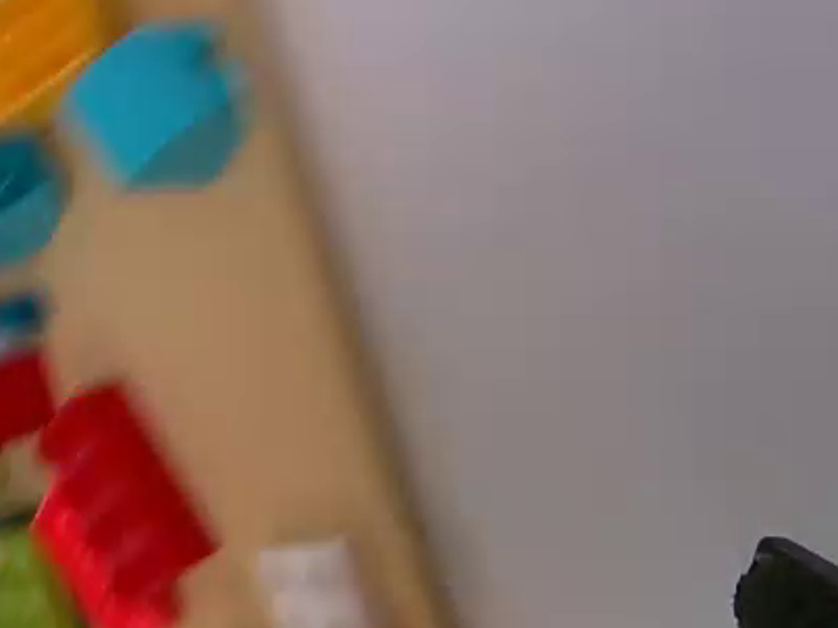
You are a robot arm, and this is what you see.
> If this image were shown on a transparent display and viewed from its front, is the light blue block at pixel [163, 107] to the left or right of the orange block at pixel [32, 36]?
Right.
> Suppose the light blue block at pixel [163, 107] is rotated so it points at the orange block at pixel [32, 36]. Does it then point left or right in the camera's view?
Left.
> If you read the photo like a line of English text, does the red block at pixel [121, 500] come before or after the middle?
Before.
